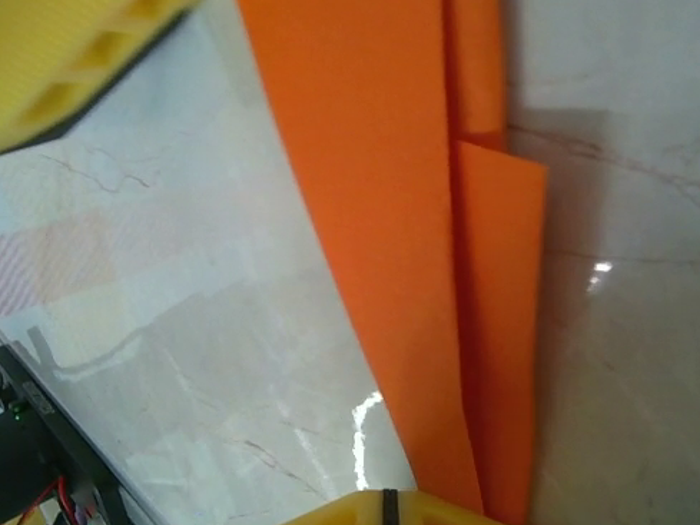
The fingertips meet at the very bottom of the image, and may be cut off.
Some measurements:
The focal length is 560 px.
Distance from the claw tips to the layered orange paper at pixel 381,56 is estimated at 0.07 m.
